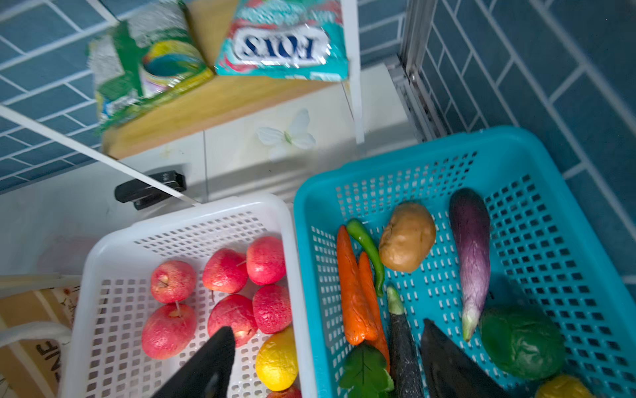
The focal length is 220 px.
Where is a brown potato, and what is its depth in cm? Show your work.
Position in the image: (407, 241)
Opposite edges: (392, 269), (424, 206)
Apparent size = √((424 - 392)² + (269 - 206)²) = 71 px
True size ≈ 8.6 cm
Depth = focal length · true size / apparent size = 220 · 8.6 / 71 = 26.6 cm
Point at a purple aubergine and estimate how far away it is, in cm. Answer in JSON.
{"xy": [469, 213], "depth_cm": 28.1}
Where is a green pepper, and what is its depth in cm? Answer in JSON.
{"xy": [356, 230], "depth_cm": 31.5}
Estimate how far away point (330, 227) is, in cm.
30.9
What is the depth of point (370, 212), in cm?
32.4
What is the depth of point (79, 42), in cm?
32.4
